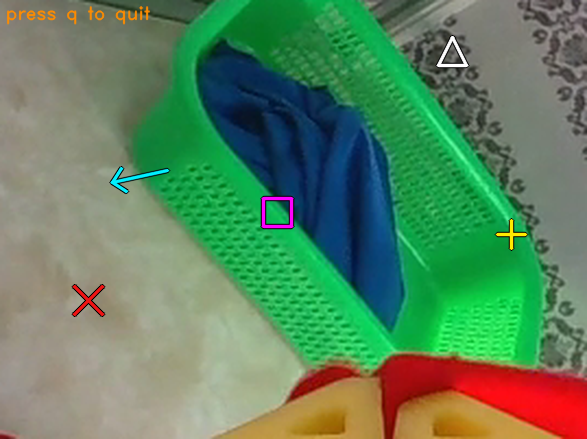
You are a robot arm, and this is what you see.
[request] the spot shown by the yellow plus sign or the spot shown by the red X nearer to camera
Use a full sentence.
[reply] Looking at the spot shown by the yellow plus sign and the spot shown by the red X, what sits nearer the lens is the spot shown by the red X.
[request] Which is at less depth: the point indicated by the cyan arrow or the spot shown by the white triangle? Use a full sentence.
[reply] In the depth comparison of the point indicated by the cyan arrow and the spot shown by the white triangle, the closer one is the point indicated by the cyan arrow.
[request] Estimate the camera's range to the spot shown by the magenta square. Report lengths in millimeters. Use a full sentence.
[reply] The z-distance from the camera to the spot shown by the magenta square is 518 mm.
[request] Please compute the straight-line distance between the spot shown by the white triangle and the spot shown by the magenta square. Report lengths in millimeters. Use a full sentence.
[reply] Between the spot shown by the white triangle and the spot shown by the magenta square, the distance is 389 mm.
